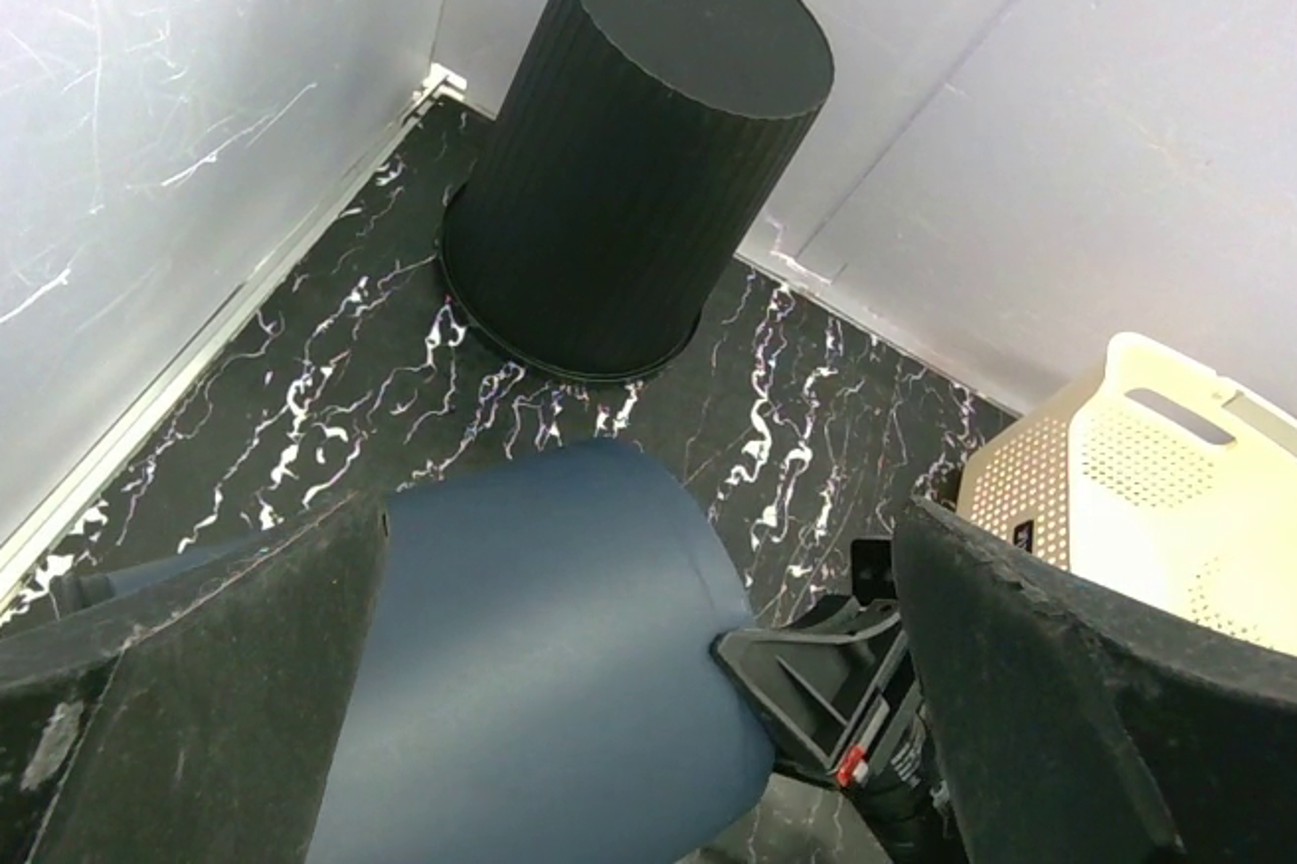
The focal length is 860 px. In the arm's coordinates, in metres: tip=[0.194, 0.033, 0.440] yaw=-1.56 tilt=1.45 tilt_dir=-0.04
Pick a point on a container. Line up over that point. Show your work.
Container: pixel (556, 647)
Spot straight below the gripper: (414, 734)
Gap right in the picture ≈ 0.052 m
Gap up in the picture ≈ 0.038 m
Picture right, in the arm's axes = (cos(yaw), sin(yaw)) = (cos(-1.56), sin(-1.56)) = (0.011, -1.000)
Picture up, in the arm's axes = (-sin(yaw), cos(yaw)) = (1.000, 0.011)
Move = gap right × picture right + gap up × picture up = 0.052 × (0.011, -1.000) + 0.038 × (1.000, 0.011) = (0.039, -0.052) m
Goal = tip + move = (0.194, 0.033) + (0.039, -0.052) = (0.233, -0.019) m
Distance to move = √(0.039² + (-0.052)²) = 0.065 m
Lined up to begin with (within 0.02 m)? 0.065 ≥ 0.02, so no
